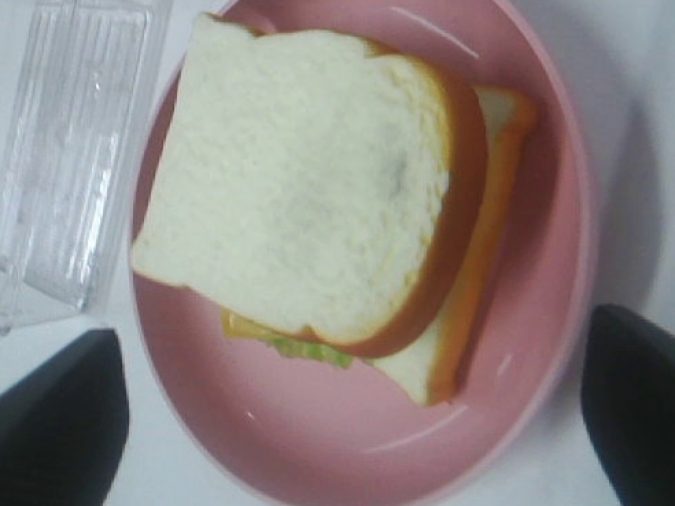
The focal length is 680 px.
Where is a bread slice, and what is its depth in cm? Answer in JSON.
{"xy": [316, 199], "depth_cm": 21.7}
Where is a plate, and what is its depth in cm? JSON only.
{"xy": [328, 440], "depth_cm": 26.1}
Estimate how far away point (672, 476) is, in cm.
8.3
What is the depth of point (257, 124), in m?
0.234
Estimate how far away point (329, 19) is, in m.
0.274
